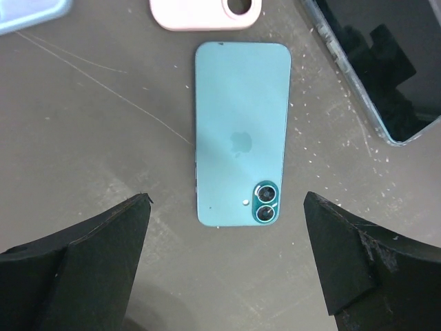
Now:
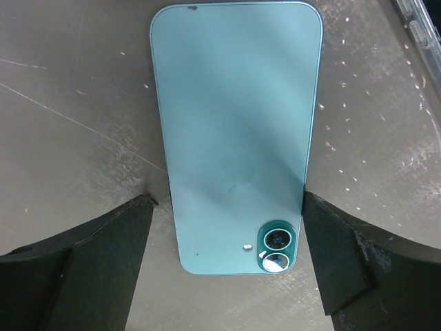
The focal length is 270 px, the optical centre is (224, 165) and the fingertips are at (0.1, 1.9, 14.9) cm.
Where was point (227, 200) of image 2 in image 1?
[233, 163]
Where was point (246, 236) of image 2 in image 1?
[245, 193]
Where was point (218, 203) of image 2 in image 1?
[227, 166]
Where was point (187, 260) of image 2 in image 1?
[203, 213]
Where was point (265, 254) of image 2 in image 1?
[258, 206]
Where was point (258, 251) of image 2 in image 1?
[252, 205]
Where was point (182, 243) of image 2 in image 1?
[200, 199]
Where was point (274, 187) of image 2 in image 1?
[264, 155]
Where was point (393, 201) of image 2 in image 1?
[339, 171]
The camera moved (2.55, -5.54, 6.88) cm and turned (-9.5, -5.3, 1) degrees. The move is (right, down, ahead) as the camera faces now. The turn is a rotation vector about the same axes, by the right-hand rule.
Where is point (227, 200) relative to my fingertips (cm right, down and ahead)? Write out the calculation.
Match in image 1: (233, 163)
Lens distortion: small
With the camera's turn undone = (233, 163) rotated by (9.5, 5.3, -1) degrees = (258, 117)
Shift in y = 117 − 200 = -83 px
Pixels from centre = 117 − 165 = -48 px
Depth = (focal length × move down − pixels from centre × move ahead) / shift = (270 × (-5.54) − (-48) × 6.88) / (-83) = (-1495.8 − (-330.24)) / (-83) = -1165.56 / (-83) = 14.0 cm
Right of the camera = (x − centre x) × depth / focal length = (227 − 224) × 14.0 / 270 = 0.2 cm
Down from the camera = (y − centre y) × depth / focal length = (200 − 165) × 14.0 / 270 = 1.8 cm
Offset = (right, down, depth) − fingertips = (0.2, 1.8, 14.0) − (0.1, 1.9, 14.9) = (0.1, -0.1, -0.9) cm
Would closing now pinch that exact spot? yes
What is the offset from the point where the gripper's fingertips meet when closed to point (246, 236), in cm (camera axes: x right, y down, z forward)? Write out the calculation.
Match in image 1: (245, 193)
Lens distortion: small
With the camera's turn undone = (245, 193) rotated by (9.5, 5.3, -1) degrees = (270, 148)
Shift in y = 148 − 236 = -88 px
Pixels from centre = 148 − 165 = -17 px
Depth = (focal length × move down − pixels from centre × move ahead) / shift = (270 × (-5.54) − (-17) × 6.88) / (-88) = (-1495.8 − (-116.96)) / (-88) = -1378.84 / (-88) = 15.7 cm
Right of the camera = (x − centre x) × depth / focal length = (246 − 224) × 15.7 / 270 = 1.3 cm
Down from the camera = (y − centre y) × depth / focal length = (236 − 165) × 15.7 / 270 = 4.1 cm
Offset = (right, down, depth) − fingertips = (1.3, 4.1, 15.7) − (0.1, 1.9, 14.9) = (1.2, 2.2, 0.8) cm
Would closing now pinch that exact spot? no
